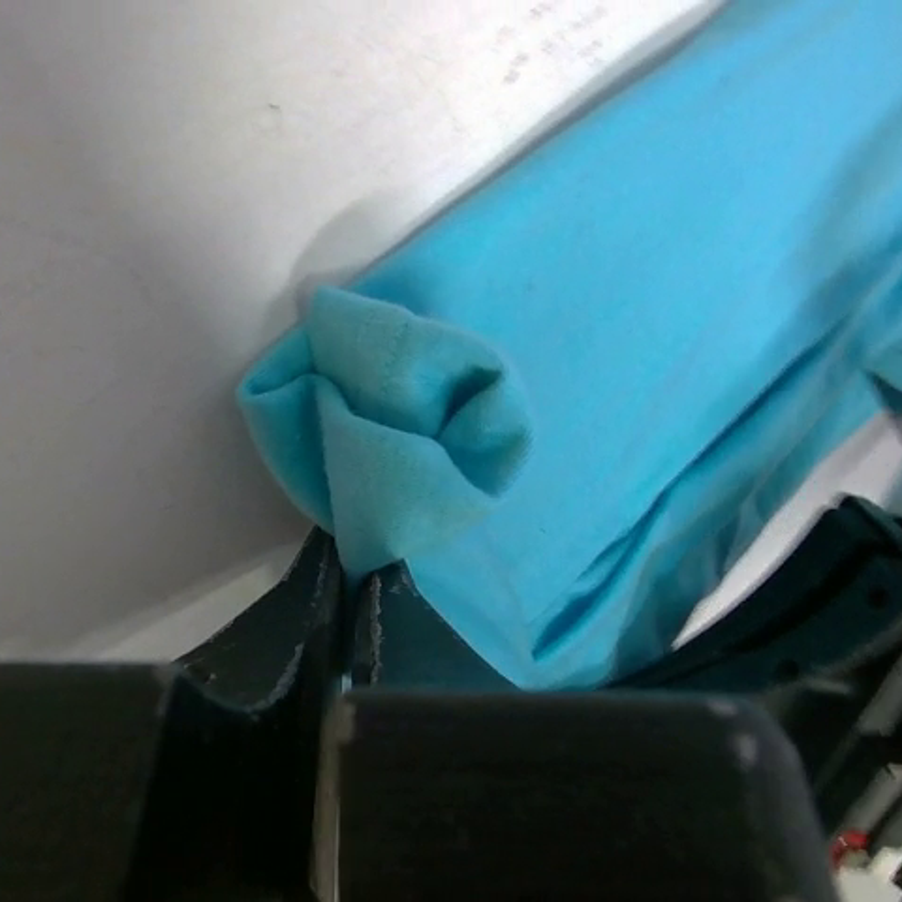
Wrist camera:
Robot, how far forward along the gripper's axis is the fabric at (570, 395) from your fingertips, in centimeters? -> ~4.8 cm
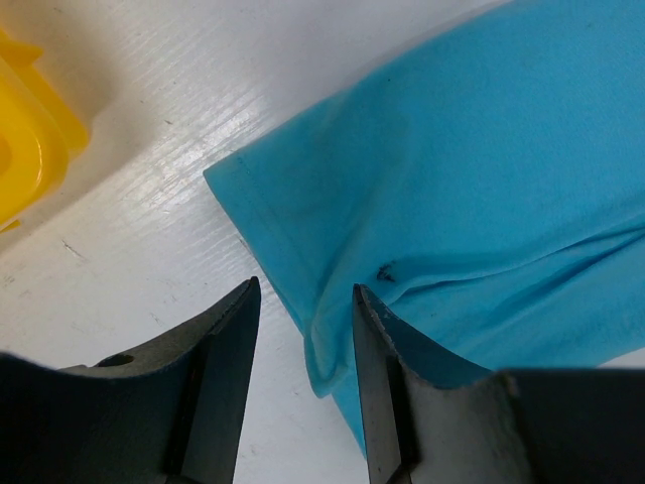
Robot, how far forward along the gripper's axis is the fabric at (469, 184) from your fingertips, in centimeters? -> ~6.6 cm
